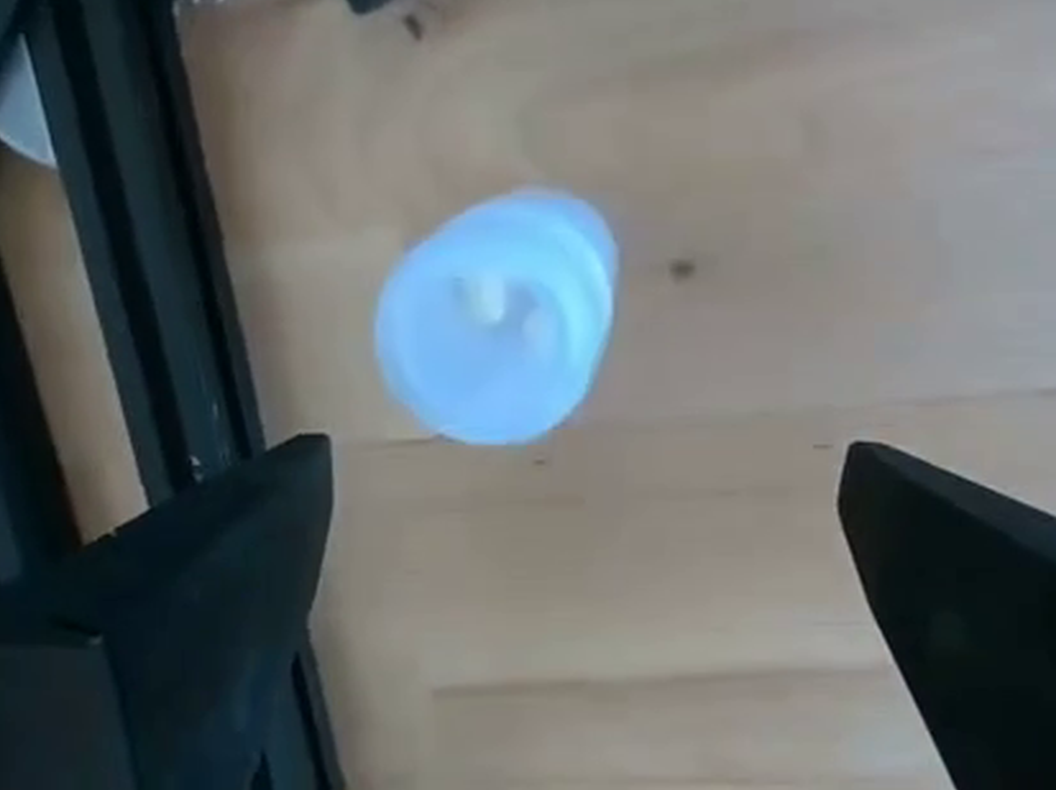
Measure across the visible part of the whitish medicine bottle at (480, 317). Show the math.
Real span ≈ 3.4 cm
Edge pixels: (374, 317), (612, 317)
Apparent span = 612 - 374 = 238 px
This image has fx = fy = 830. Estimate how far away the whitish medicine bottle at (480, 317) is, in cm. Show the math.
Depth = focal length × real span / apparent span = 830 × 3.4 / 238 = 11.9 cm
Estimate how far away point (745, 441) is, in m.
0.176
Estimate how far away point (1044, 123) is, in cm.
15.1
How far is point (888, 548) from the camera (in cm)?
9.5
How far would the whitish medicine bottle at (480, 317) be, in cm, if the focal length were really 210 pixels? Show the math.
Depth = focal length × real span / apparent span = 210 × 3.4 / 238 = 3.0 cm
